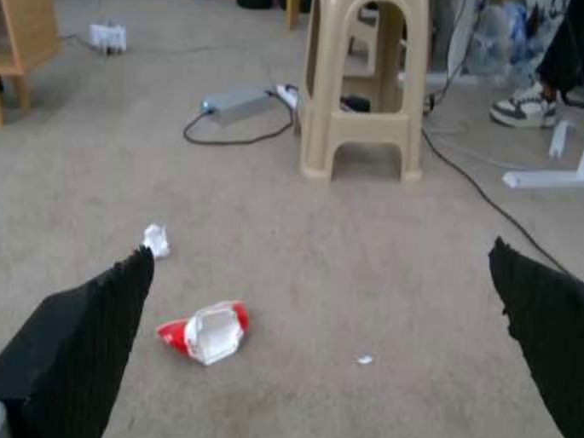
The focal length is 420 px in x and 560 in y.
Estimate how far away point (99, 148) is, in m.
1.320
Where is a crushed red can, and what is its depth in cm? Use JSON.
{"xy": [209, 337], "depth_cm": 71.9}
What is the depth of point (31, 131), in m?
1.385
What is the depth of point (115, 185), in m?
1.165
